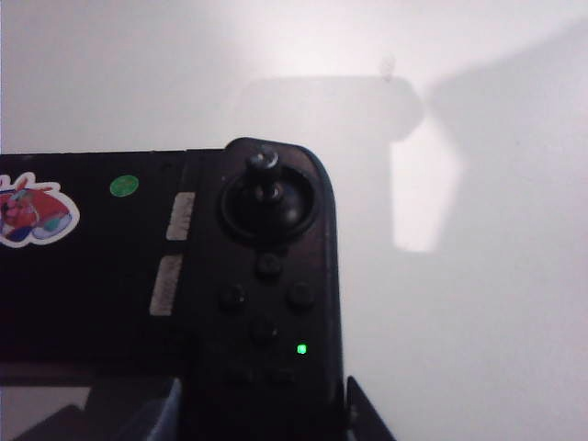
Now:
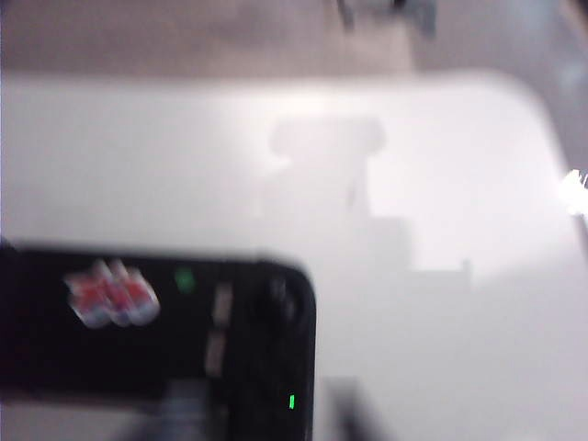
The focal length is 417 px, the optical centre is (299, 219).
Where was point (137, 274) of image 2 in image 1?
[46, 178]
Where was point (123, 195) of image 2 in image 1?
[47, 88]
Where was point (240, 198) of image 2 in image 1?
[212, 78]
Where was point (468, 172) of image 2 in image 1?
[545, 14]
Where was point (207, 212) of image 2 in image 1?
[165, 100]
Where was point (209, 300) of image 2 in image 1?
[159, 208]
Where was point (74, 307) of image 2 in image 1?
out of view
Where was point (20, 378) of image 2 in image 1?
out of view
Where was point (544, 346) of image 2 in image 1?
out of view
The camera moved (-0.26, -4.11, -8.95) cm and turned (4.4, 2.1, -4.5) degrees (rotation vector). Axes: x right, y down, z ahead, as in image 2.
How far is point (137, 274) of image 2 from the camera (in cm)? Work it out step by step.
In image 1: (46, 178)
Lens distortion: small
Corrected for the turn = (46, 178) rotated by (-4.4, -2.1, 4.5) degrees = (29, 189)
Disparity in x = 29 - 137 = -108 px
Pixels from centre = 29 - 299 = -270 px
Depth = (focal length * move right - pixels from centre * move ahead) / disparity = (417 * (-0.26) - (-270) * (-8.95)) / (-108) = (-108.42 - 2416.5) / (-108) = -2524.92 / (-108) = 23.4 cm
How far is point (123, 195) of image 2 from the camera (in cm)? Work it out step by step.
In image 1: (47, 88)
Lens distortion: small
Corrected for the turn = (47, 88) rotated by (-4.4, -2.1, 4.5) degrees = (42, 100)
Disparity in y = 100 - 195 = -95 px
Pixels from centre = 100 - 219 = -119 px
Depth = (focal length * move down - pixels from centre * move ahead) / disparity = (417 * (-4.11) - (-119) * (-8.95)) / (-95) = (-1713.87 - 1065.05) / (-95) = -2778.92 / (-95) = 29.3 cm
